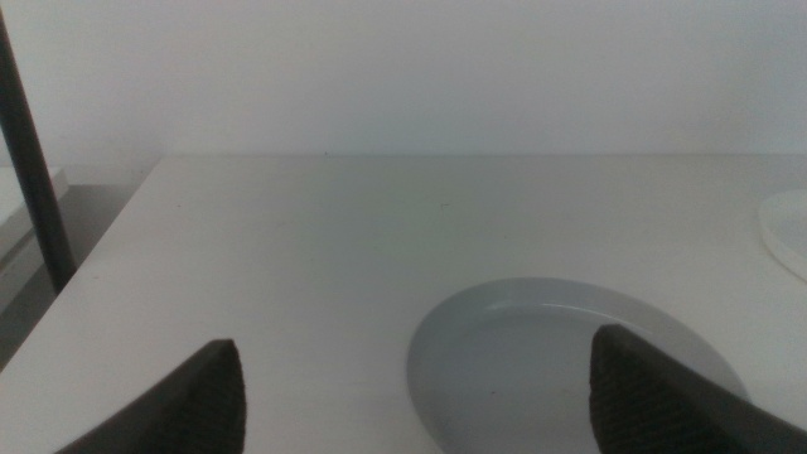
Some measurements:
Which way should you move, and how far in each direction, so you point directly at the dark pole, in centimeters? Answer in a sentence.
For a straight-on approach to the dark pole, shift the end effector 25cm left and 0cm up.
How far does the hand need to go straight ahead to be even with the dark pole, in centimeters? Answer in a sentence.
The fingertips would draw level with the dark pole after a forward move of 26cm.
